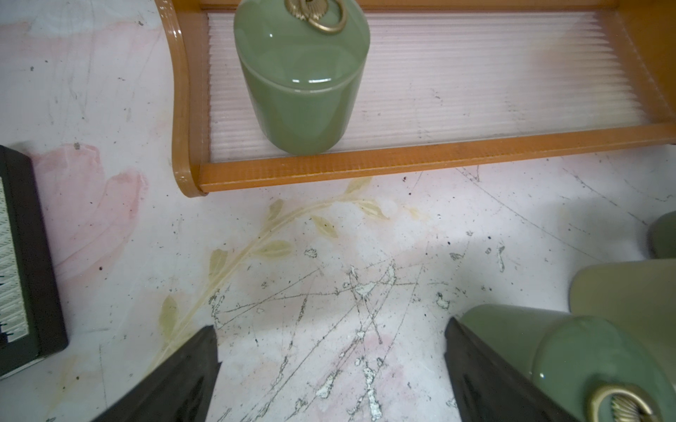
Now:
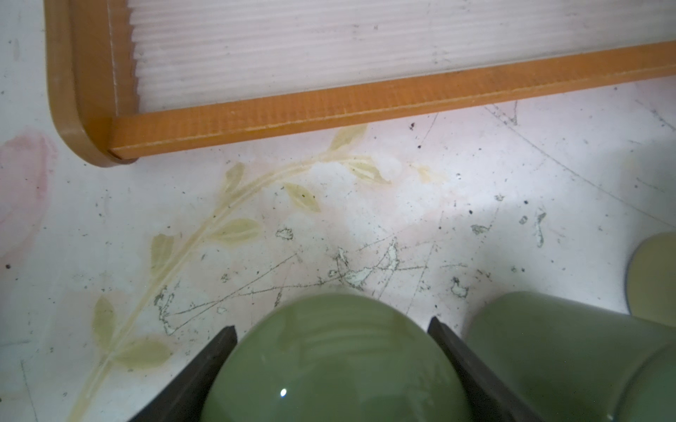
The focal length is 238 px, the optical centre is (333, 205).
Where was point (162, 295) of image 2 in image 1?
[215, 297]
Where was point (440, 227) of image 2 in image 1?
[427, 253]
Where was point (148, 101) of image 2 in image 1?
[217, 154]
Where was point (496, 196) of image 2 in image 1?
[467, 232]
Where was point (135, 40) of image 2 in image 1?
[212, 114]
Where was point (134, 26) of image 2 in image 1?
[212, 105]
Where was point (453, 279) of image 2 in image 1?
[438, 293]
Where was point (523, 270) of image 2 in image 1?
[490, 289]
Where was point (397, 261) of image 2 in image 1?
[395, 277]
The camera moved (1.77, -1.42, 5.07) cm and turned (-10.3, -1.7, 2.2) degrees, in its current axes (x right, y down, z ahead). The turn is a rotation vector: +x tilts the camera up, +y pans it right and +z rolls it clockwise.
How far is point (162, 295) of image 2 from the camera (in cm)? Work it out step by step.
Same point in image 1: (215, 297)
Lens distortion: small
Without the rotation = (215, 297) rotated by (10.3, 1.7, -2.2) degrees = (232, 254)
Parallax in x = 232 - 162 = 70 px
Pixels from centre = 232 - 333 = -101 px
Depth = (focal length × move right - pixels from centre × move ahead) / parallax = (238 × 1.77 - (-101) × 5.07) / 70 = (421.26 - (-512.07)) / 70 = 933.33 / 70 = 13.3 cm
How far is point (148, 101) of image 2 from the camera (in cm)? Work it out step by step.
Same point in image 1: (217, 154)
Lens distortion: small
Without the rotation = (217, 154) rotated by (10.3, 1.7, -2.2) degrees = (217, 113)
Parallax in x = 217 - 148 = 69 px
Pixels from centre = 217 - 333 = -116 px
Depth = (focal length × move right - pixels from centre × move ahead) / parallax = (238 × 1.77 - (-116) × 5.07) / 69 = (421.26 - (-588.12)) / 69 = 1009.38 / 69 = 14.6 cm
